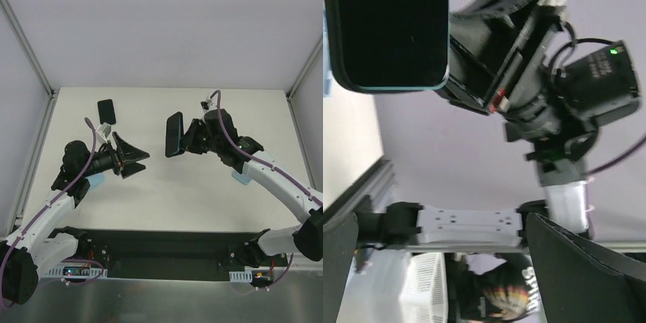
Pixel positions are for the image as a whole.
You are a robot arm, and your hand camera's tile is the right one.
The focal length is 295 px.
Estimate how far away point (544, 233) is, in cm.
12.2
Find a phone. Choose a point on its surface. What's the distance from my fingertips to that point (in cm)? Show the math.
Where the fingertips would meet: at (441, 218), depth ≈ 14.9 cm
Phone: at (386, 41), depth ≈ 16.6 cm
Forward = object depth - fingertip depth = 16.6 - 14.9 = 1.7 cm
Right of the fingertips ≈ -3.1 cm
Down from the fingertips ≈ -9.8 cm
Straight-line distance = √(forward² + right² + down²) = √(1.7² + (-3.1)² + (-9.8)²) = 10.4 cm
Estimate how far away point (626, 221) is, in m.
0.848
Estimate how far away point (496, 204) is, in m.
0.889
